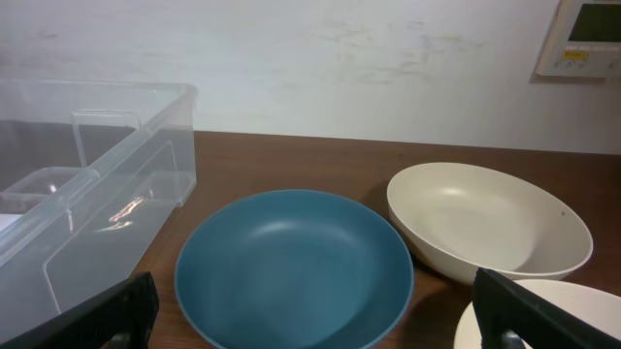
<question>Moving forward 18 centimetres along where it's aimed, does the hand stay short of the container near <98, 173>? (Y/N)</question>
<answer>N</answer>
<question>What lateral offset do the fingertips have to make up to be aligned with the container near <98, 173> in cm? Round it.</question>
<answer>16 to the left</answer>
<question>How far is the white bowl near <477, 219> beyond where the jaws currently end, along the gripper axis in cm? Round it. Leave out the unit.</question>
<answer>27</answer>
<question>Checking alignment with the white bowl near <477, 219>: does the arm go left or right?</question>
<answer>right</answer>
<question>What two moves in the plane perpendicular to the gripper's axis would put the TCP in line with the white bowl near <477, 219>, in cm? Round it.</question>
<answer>22 to the right / 15 down</answer>
